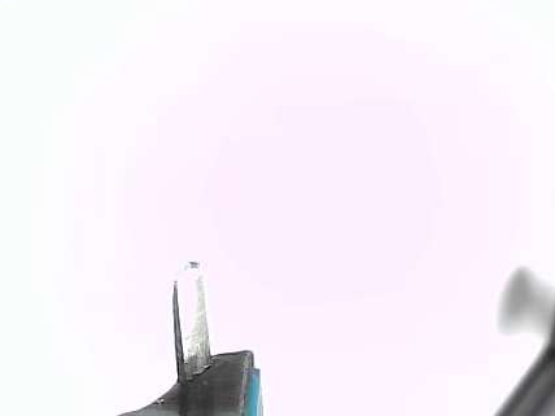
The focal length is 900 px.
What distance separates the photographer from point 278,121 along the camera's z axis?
353 mm

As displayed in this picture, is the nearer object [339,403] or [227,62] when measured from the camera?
[227,62]

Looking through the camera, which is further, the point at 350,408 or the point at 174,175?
the point at 350,408

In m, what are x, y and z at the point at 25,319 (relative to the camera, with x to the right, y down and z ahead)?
(-0.091, 0.040, 0.307)

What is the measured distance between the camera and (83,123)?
0.970 feet

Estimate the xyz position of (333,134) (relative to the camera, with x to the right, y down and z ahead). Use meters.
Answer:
(0.024, -0.031, 0.376)

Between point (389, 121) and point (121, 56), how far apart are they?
5.72 inches

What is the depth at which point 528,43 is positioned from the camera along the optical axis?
44.5 centimetres

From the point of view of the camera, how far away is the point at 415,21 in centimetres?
38.4

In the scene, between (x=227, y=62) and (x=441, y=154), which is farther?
(x=441, y=154)

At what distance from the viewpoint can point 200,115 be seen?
12.89 inches

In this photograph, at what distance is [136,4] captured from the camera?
29.1 centimetres

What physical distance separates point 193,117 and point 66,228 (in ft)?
0.205

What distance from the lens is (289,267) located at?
389 millimetres

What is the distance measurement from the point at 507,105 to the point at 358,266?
0.120 m

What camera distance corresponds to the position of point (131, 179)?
318 millimetres

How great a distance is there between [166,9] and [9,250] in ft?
0.324

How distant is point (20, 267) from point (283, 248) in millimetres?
124

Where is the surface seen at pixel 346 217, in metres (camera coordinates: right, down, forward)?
(0.031, 0.004, 0.401)

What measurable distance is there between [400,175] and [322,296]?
0.218 ft

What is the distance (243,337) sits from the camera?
0.385 metres
